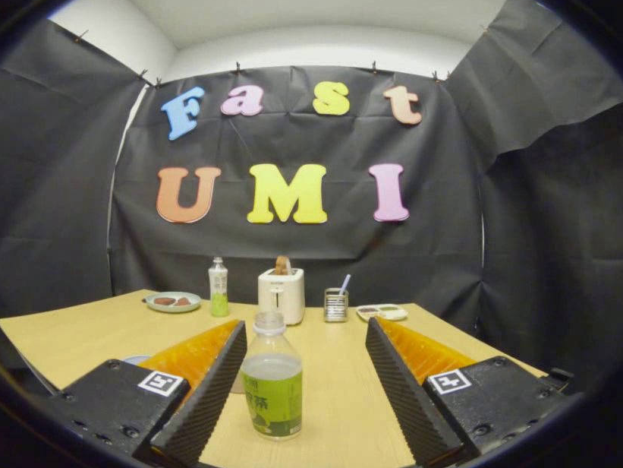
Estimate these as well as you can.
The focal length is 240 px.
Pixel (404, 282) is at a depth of 90.7 centimetres.
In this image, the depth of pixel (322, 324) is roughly 65.3 centimetres.
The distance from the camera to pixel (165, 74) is 121.1 centimetres.
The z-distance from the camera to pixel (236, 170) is 100.0 centimetres.
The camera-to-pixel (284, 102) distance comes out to 102.9 centimetres.
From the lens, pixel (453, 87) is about 89.7 centimetres away.
